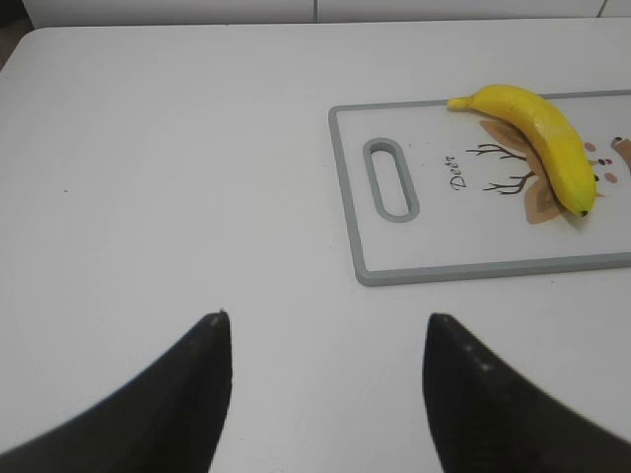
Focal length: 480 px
The camera is separated from the spot at (125, 127) by 0.52 m.
The board @ (359, 266) appears at a camera distance of 0.40 m.
The range from the camera to the spot at (491, 390) is 0.08 m.
Measured from the camera, the spot at (61, 413) is 0.33 m away.
The camera sees the spot at (541, 241) at a depth of 0.42 m.
